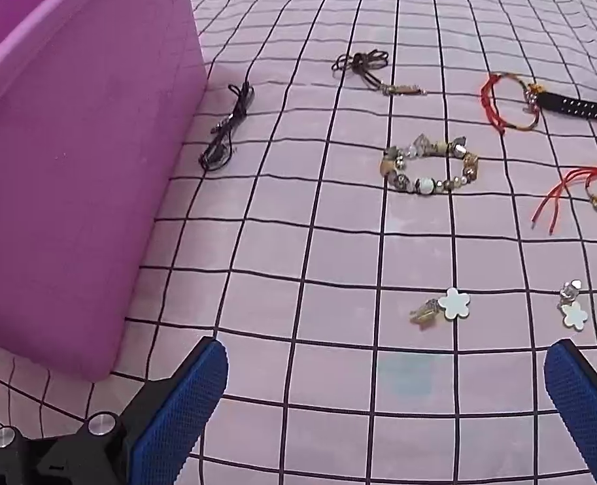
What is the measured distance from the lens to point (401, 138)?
304 millimetres

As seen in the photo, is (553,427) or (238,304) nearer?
(553,427)

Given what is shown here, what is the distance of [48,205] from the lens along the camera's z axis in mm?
173

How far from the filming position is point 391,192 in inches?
10.95

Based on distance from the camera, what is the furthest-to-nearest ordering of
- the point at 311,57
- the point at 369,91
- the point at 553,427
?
the point at 311,57 → the point at 369,91 → the point at 553,427

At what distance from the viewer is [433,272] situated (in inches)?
9.49

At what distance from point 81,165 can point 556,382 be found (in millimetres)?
235

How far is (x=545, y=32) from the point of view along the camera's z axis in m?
0.373

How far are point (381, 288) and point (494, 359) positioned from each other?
0.082 meters

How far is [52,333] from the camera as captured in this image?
0.183 meters

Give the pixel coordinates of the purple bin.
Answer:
(34, 159)

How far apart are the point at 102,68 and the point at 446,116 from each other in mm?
267

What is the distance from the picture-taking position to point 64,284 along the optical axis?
19.2cm

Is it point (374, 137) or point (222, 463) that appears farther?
point (374, 137)

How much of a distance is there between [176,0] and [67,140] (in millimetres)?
166

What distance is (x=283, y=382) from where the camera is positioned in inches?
8.69

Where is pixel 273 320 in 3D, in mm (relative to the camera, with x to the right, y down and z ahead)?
(-16, 47, 240)

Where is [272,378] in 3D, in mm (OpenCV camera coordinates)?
(-17, 77, 223)
